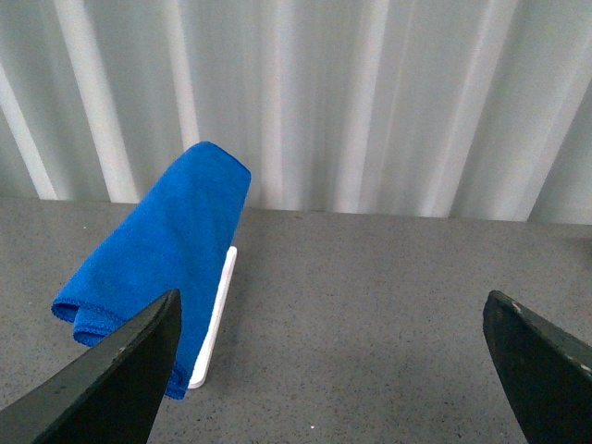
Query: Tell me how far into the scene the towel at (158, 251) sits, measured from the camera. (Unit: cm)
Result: 33 cm
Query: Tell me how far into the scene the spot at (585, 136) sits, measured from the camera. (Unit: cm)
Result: 62 cm
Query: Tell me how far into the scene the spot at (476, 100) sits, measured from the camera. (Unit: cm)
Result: 58 cm
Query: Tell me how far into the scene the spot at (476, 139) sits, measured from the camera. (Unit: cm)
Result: 62 cm
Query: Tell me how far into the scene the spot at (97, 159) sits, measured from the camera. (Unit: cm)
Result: 67 cm
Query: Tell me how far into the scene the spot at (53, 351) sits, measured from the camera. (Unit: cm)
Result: 41 cm
